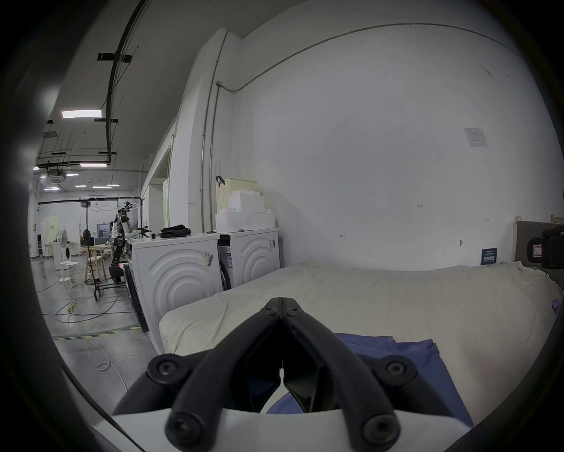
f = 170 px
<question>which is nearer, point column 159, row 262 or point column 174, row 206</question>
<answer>point column 159, row 262</answer>
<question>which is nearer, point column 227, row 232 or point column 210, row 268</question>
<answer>point column 210, row 268</answer>
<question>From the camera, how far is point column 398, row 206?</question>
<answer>approx. 104.0 cm</answer>
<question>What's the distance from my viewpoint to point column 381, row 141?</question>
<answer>approx. 106.0 cm</answer>
